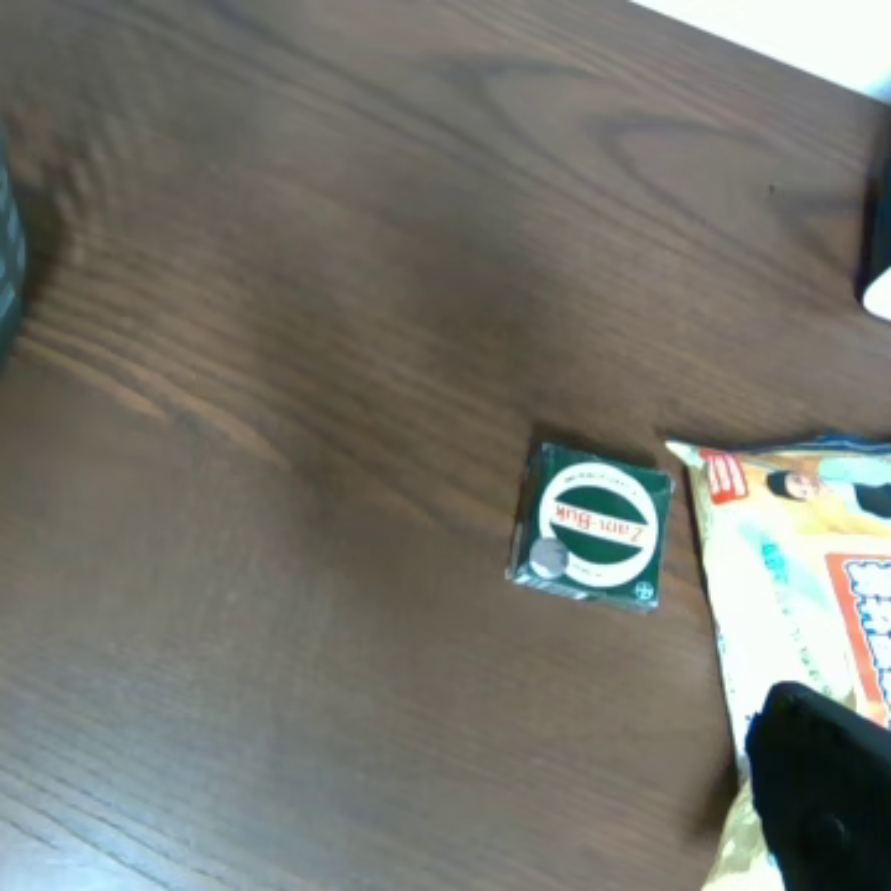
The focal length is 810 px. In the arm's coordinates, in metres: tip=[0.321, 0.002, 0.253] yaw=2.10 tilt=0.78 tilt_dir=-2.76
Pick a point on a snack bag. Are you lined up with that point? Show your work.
Snack bag: pixel (820, 511)
Going straight down, the gripper lands at: (260, 714)
Gap right in the picture ≈ 0.231 m
Gap up in the picture ≈ 0.084 m
Picture right, in the arm's axes = (cos(yaw), sin(yaw)) = (cos(2.10), sin(2.10)) = (-0.505, 0.863)
Picture up, in the arm's axes = (-sin(yaw), cos(yaw)) = (-0.863, -0.505)
Move = gap right × picture right + gap up × picture up = 0.231 × (-0.505, 0.863) + 0.084 × (-0.863, -0.505) = (-0.189, 0.157) m
Target = tip + move = (0.321, 0.002) + (-0.189, 0.157) = (0.132, 0.159) m
Distance to move = √((-0.189)² + 0.157²) = 0.246 m
Lined up (within 0.02 m)? 0.246 ≥ 0.02, so no
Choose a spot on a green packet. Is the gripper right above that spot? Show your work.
Green packet: pixel (592, 498)
Going straight down, the gripper lands at: (260, 714)
Gap right in the picture ≈ 0.141 m
Gap up in the picture ≈ 0.092 m
Picture right, in the arm's axes = (cos(yaw), sin(yaw)) = (cos(2.10), sin(2.10)) = (-0.505, 0.863)
Picture up, in the arm's axes = (-sin(yaw), cos(yaw)) = (-0.863, -0.505)
Move = gap right × picture right + gap up × picture up = 0.141 × (-0.505, 0.863) + 0.092 × (-0.863, -0.505) = (-0.151, 0.075) m
Target = tip + move = (0.321, 0.002) + (-0.151, 0.075) = (0.170, 0.077) m
Distance to move = √((-0.151)² + 0.075²) = 0.169 m
Lined up (within 0.02 m)? 0.169 ≥ 0.02, so no
